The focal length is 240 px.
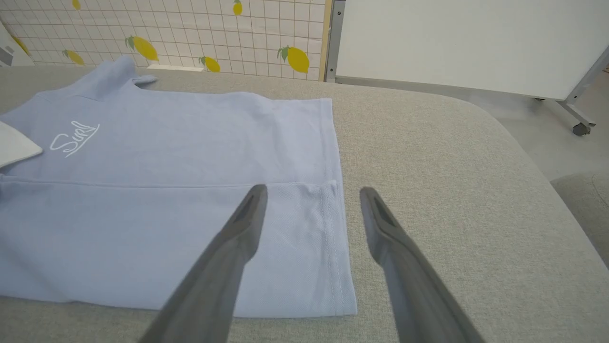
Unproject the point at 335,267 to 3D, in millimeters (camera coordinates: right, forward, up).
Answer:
(25, 193, -80)

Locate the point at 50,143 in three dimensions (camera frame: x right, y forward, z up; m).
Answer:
(-0.305, 0.266, 0.033)

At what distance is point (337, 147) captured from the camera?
11.32 inches

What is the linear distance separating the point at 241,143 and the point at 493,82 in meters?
1.257

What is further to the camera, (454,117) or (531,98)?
(531,98)

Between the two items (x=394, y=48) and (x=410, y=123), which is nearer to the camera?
(x=410, y=123)

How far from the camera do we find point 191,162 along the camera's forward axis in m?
0.259

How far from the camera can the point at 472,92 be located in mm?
1102

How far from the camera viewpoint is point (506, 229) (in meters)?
0.229

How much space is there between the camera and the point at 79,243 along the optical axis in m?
0.195

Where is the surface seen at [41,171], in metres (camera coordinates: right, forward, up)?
(-0.283, 0.238, -0.001)

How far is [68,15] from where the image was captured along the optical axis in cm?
80.3

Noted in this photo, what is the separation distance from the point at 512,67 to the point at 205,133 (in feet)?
4.256

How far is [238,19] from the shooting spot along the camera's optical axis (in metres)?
0.789

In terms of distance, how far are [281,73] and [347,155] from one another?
0.735 meters

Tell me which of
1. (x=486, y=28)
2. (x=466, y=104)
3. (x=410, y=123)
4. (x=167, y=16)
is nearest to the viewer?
(x=410, y=123)

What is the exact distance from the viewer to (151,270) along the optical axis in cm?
18.5

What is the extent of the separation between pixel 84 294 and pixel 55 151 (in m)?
0.187

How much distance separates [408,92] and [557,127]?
3.740 feet

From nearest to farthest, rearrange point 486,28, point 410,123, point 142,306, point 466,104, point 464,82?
1. point 142,306
2. point 410,123
3. point 466,104
4. point 486,28
5. point 464,82

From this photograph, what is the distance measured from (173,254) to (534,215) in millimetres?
358

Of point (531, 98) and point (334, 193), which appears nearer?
point (334, 193)

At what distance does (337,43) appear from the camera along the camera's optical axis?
95.3 centimetres
